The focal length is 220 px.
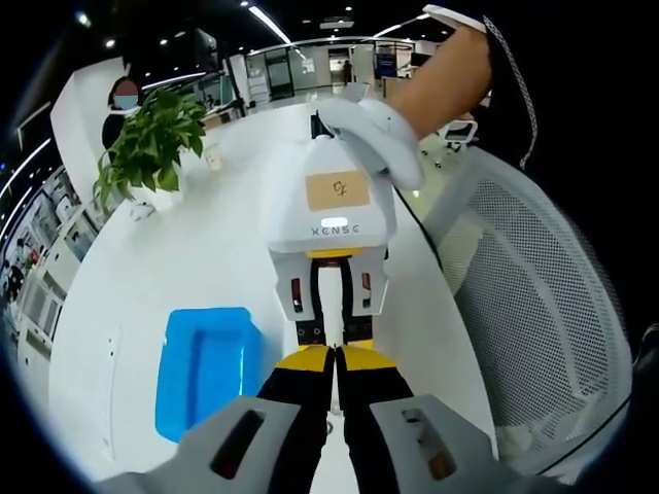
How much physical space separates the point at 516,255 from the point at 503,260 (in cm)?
2.4

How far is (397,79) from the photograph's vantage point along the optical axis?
11.645 feet

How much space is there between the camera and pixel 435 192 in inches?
64.40

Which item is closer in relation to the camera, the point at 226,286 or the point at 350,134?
the point at 350,134

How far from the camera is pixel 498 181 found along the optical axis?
0.711 ft

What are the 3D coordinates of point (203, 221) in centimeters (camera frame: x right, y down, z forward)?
(-29.6, -6.0, 42.7)

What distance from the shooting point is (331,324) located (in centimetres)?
24.9

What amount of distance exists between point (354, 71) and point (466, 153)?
567.0cm

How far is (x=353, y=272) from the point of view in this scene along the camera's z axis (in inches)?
6.10

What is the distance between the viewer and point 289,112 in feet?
3.737

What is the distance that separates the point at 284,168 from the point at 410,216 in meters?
0.318

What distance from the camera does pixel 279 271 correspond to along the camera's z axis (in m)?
0.154

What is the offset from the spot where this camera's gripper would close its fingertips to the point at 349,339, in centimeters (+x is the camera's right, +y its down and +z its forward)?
(0.9, 1.3, 4.6)

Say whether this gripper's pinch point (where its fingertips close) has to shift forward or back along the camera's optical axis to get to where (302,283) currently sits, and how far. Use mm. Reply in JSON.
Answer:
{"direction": "forward", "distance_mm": 41}

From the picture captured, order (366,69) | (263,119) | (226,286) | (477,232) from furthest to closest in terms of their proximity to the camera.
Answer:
(366,69) > (263,119) > (226,286) > (477,232)

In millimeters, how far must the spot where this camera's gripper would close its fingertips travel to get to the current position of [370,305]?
53

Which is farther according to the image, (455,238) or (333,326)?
(455,238)

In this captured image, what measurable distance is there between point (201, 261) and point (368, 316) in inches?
12.77

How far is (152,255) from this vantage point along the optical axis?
0.372m

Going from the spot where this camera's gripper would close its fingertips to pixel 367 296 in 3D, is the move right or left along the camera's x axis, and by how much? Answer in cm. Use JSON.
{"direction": "right", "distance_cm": 2.1}

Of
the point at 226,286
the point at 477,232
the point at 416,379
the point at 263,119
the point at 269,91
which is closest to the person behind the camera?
the point at 416,379

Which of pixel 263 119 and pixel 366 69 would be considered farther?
pixel 366 69

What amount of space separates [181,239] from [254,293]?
0.856ft

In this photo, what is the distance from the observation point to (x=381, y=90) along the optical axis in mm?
4029

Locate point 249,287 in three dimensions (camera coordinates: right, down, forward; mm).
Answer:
(-123, 57, 297)

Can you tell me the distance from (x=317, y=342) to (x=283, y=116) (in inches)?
49.77

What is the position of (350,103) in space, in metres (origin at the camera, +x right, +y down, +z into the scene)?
(0.008, -0.066, 0.083)
